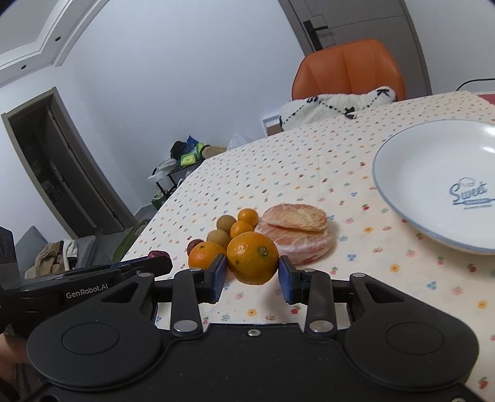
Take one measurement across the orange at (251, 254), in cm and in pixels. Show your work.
True size ≈ 3.3 cm
Opposite edges: (249, 284), (254, 232)
Apparent size = √((254 - 249)² + (284 - 232)²) = 52 px
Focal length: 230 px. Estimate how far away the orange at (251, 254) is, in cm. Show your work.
Distance from the camera = focal length · true size / apparent size = 230 · 3.3 / 52 = 14.6 cm
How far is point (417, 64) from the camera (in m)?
1.122
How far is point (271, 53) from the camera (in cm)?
140.3
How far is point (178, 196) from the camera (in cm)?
47.2
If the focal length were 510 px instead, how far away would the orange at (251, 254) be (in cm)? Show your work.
Distance from the camera = focal length · true size / apparent size = 510 · 3.3 / 52 = 32.4 cm
